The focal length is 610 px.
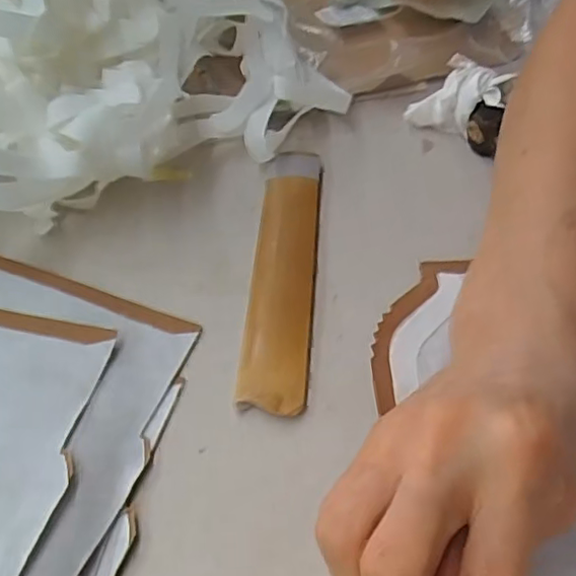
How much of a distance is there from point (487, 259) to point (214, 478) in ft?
0.486

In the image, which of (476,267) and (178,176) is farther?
(178,176)

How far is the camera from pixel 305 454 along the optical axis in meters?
0.248

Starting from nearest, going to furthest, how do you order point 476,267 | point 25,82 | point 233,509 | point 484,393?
1. point 484,393
2. point 233,509
3. point 476,267
4. point 25,82

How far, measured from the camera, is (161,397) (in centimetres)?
26.5

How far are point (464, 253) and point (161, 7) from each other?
0.237 metres

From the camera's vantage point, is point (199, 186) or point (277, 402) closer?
point (277, 402)

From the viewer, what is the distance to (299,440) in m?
0.252

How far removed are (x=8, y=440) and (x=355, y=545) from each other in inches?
5.65

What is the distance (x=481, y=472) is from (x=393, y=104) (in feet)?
0.954

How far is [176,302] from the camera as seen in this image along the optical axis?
298 millimetres

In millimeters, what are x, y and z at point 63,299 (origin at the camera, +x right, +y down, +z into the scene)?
(-109, 6, 294)

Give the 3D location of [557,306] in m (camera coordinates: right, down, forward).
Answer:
(0.104, 0.007, 0.233)

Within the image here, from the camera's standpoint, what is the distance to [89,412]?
0.248 metres

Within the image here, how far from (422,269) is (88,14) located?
10.22 inches

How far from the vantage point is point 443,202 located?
14.03 inches

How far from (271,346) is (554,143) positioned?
0.518 ft

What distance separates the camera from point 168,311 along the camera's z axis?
0.294m

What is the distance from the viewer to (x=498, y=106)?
36.5 cm

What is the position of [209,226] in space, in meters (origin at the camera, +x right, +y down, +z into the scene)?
(-0.044, -0.034, 0.340)

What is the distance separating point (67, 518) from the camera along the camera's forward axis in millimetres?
216

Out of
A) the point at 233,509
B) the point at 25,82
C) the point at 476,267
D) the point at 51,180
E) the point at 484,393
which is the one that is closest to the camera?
the point at 484,393

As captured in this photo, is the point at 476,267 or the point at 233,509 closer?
the point at 233,509
